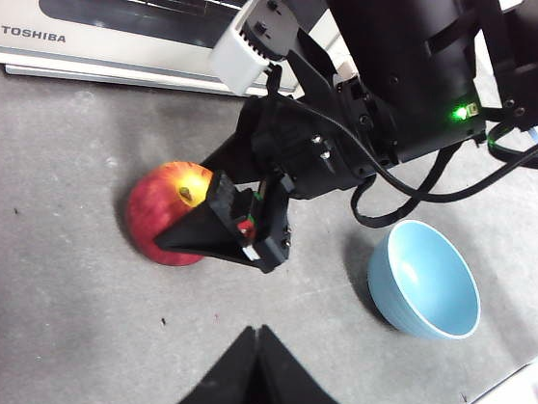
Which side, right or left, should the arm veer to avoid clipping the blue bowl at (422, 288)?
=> Left.
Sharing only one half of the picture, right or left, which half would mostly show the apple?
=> Left.
